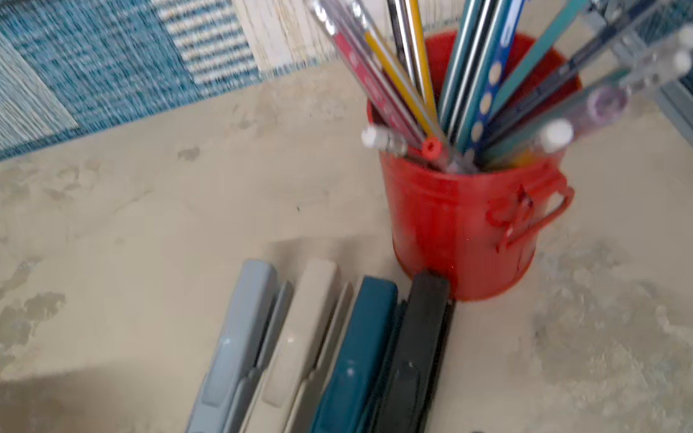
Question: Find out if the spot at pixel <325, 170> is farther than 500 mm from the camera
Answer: No

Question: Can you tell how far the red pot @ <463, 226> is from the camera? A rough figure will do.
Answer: Around 202 mm

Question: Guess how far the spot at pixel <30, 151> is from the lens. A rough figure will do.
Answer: Around 457 mm

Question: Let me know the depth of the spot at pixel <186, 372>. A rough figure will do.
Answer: Around 270 mm

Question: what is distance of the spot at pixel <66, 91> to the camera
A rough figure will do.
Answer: Around 429 mm

